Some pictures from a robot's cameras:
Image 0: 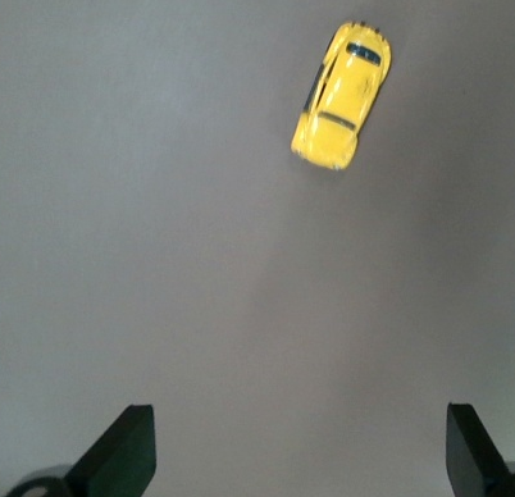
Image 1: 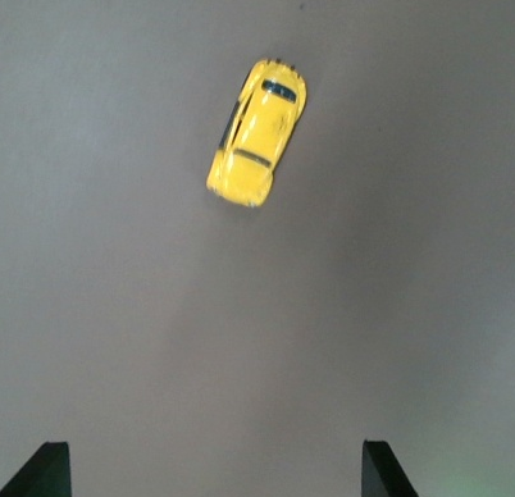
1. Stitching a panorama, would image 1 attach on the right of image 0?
Yes.
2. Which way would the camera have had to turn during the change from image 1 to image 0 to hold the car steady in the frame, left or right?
Right.
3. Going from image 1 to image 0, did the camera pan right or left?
Left.
